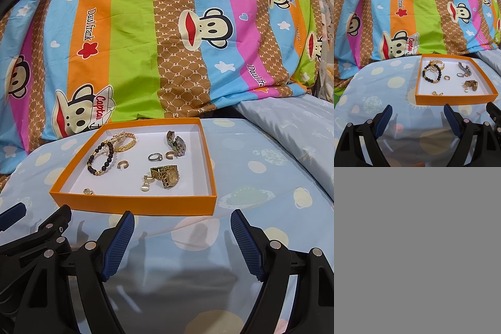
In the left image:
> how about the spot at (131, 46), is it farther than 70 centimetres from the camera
No
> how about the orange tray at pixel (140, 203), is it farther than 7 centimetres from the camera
Yes
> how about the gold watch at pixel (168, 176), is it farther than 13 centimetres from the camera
Yes
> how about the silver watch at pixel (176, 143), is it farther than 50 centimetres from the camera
No
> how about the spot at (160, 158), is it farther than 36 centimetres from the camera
No
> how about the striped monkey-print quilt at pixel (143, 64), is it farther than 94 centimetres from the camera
No
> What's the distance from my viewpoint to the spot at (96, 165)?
25.5 centimetres
